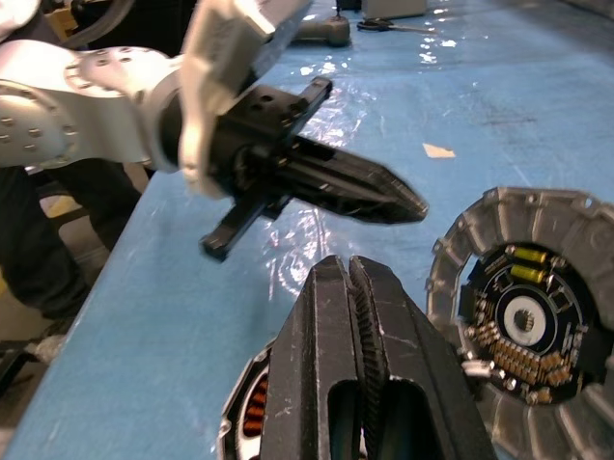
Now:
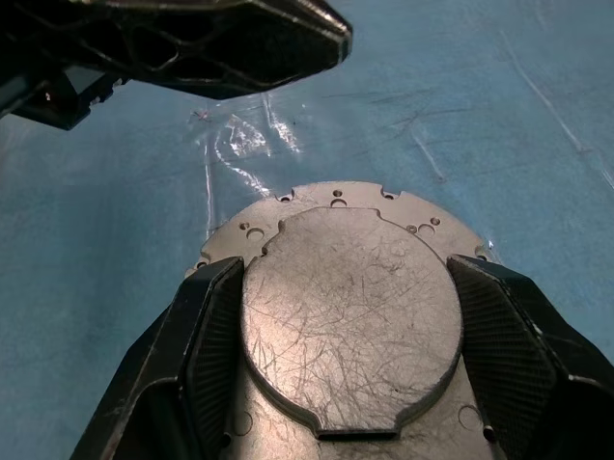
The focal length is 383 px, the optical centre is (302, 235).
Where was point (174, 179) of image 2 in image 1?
[246, 291]
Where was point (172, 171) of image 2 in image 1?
[246, 284]
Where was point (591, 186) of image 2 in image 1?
hidden
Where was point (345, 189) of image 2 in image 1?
hidden
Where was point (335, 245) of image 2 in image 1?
hidden
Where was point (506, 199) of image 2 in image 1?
hidden
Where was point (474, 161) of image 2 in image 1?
hidden
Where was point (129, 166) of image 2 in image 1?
[216, 276]
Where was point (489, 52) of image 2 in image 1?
hidden
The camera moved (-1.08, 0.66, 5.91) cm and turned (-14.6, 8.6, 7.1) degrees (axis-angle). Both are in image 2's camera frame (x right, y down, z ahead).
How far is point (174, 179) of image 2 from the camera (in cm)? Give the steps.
In image 1: (246, 291)
Lens distortion: small
Corrected for the turn = (246, 291) rotated by (14.6, -8.6, -7.1) degrees = (187, 203)
Shift in y = 203 - 179 = 24 px
Pixels from centre = 203 - 235 = -32 px
Depth = (focal length * move down - pixels from centre * move ahead) / shift = (383 * 0.66 - (-32) * 5.91) / 24 = (252.78 - (-189.12)) / 24 = 441.9 / 24 = 18.4 cm
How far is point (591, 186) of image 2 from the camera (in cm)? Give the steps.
In image 1: hidden, so can't triangulate
Estimated depth ~ 15.7 cm
